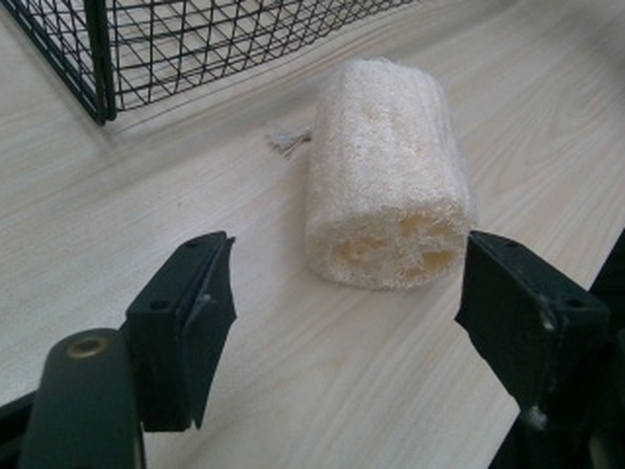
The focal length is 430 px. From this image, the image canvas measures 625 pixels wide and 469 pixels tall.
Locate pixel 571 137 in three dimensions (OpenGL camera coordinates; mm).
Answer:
(181, 68, -297)

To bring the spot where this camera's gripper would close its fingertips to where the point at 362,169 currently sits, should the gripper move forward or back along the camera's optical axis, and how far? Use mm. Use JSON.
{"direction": "forward", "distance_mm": 31}

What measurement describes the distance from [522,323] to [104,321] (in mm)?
133

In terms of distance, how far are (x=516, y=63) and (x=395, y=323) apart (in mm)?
246

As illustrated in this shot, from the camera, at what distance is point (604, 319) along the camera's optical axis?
0.068m

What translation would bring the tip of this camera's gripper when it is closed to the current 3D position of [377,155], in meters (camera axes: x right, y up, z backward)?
(0.014, 0.035, -0.033)

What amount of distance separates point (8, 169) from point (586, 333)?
7.50 inches

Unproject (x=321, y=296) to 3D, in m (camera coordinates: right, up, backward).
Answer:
(0.004, -0.026, -0.180)

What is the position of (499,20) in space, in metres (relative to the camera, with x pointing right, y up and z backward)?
(0.150, 0.173, -0.342)

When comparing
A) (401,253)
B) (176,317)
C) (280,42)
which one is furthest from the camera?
(280,42)

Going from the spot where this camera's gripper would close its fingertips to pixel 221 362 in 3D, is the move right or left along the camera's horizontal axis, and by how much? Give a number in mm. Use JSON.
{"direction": "left", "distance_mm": 41}

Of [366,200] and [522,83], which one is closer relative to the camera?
[366,200]

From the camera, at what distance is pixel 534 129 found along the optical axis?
28.7 cm

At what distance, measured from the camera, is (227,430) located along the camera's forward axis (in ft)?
0.477

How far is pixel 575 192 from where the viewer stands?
0.268 meters

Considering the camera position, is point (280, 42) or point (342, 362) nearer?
point (342, 362)

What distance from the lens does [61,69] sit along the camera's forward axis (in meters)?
0.183

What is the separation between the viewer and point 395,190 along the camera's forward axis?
0.451 feet

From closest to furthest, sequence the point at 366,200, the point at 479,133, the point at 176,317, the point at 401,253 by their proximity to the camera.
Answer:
the point at 176,317, the point at 366,200, the point at 401,253, the point at 479,133

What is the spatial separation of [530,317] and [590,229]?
224 mm

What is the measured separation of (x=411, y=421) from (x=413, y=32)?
0.250 metres

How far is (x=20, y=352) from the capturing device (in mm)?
136

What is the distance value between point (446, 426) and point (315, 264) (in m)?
0.084

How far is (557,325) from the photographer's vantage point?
0.068 meters

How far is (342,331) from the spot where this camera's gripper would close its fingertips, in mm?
71

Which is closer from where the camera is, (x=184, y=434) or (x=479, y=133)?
(x=184, y=434)

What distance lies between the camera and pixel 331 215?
0.473ft
